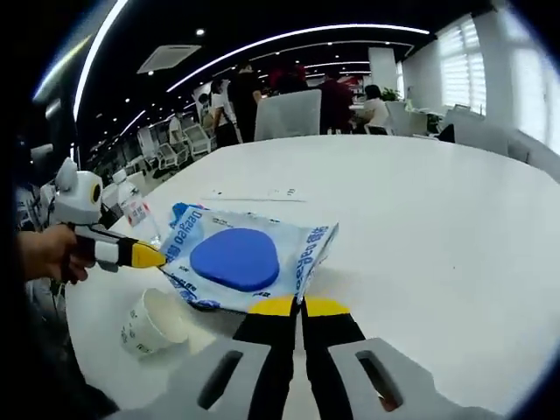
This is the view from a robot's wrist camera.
What's the camera depth reading for the wipes pack located at (241, 258)? [centimetres]
18.1 cm

Give the depth of the surface at (334, 66) relative to the camera. [centimetres]
433.6 cm

Say the depth of the paper cup located at (153, 322). [centimetres]
12.5 cm

